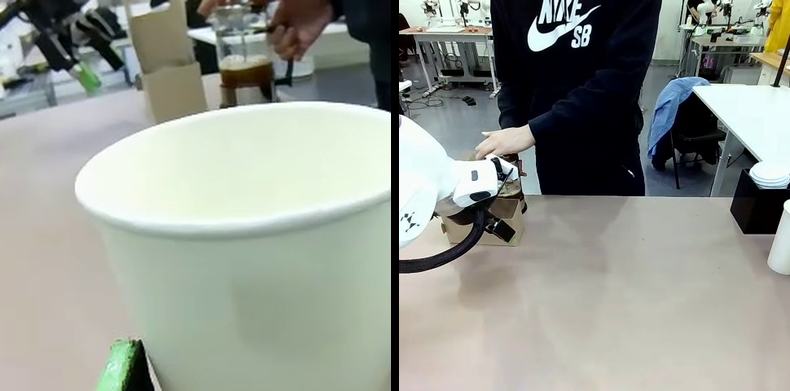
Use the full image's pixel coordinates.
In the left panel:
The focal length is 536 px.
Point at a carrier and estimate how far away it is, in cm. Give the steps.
Pixel: (161, 49)
Endpoints: (137, 55), (192, 43)
Apparent span = sqrt((192 - 137)^2 + (55 - 43)^2) = 56 px
True span: about 9.0 cm
Depth = focal length * true span / apparent span = 536 * 9.0 / 56 = 86.1 cm
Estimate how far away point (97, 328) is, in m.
0.345
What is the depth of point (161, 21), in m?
0.791
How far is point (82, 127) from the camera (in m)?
0.870
